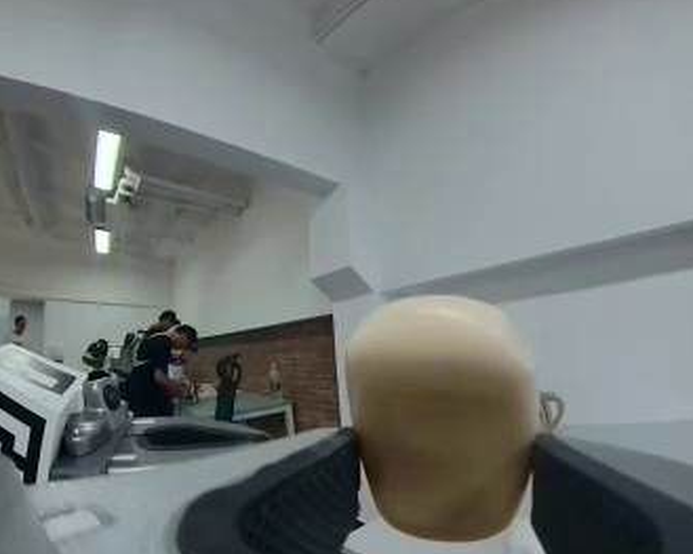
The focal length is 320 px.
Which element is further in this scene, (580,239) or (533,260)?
(533,260)

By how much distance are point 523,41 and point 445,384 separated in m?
1.698

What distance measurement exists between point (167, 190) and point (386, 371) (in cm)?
354.9

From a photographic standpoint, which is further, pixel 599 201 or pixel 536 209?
pixel 536 209

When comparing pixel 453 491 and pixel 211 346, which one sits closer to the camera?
pixel 453 491

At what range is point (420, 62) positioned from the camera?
1616 mm

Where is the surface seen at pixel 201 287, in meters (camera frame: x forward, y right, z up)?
(4.459, -2.016, -0.140)

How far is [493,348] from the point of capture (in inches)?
3.09

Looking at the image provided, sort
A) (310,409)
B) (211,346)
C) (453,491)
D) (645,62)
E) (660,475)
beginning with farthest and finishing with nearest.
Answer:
(211,346)
(310,409)
(645,62)
(453,491)
(660,475)

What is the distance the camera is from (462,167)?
4.301 ft

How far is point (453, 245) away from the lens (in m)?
1.310

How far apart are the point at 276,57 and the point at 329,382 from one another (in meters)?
2.021

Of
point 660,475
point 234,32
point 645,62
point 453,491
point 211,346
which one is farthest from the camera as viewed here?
point 211,346

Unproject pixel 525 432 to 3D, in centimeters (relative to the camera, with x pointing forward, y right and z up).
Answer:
(7.8, 5.1, -4.8)

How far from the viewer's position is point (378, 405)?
90mm

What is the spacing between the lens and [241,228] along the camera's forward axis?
348.3 cm

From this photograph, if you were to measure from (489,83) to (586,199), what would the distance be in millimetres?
757

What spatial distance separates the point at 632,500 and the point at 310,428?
8.476ft

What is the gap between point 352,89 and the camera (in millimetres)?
1945

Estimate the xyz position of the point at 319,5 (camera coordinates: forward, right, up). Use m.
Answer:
(1.713, -0.276, 1.701)

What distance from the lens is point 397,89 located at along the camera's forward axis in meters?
1.728

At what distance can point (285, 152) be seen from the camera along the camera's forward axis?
153.2 cm

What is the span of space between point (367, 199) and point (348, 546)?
1.578m
